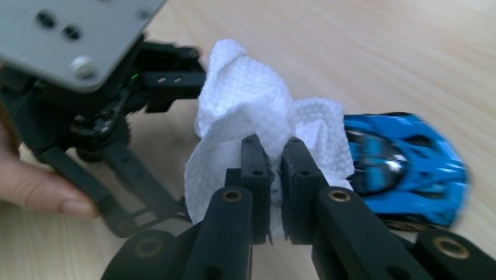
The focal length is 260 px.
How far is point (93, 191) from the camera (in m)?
0.116
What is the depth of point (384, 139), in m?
0.148
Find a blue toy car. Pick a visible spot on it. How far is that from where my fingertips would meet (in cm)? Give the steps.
Where the fingertips would meet: pixel (267, 154), depth ≈ 11.2 cm
Blue toy car: pixel (408, 177), depth ≈ 13.6 cm
Ahead = object depth - fingertip depth = 13.6 - 11.2 = 2.4 cm
Right of the fingertips ≈ 7.8 cm
Down from the fingertips ≈ 1.4 cm
Distance = √(ahead² + right² + down²) = √(2.4² + 7.8² + 1.4²) = 8.3 cm
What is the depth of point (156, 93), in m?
0.152
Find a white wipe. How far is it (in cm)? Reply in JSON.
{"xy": [248, 106], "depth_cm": 8.9}
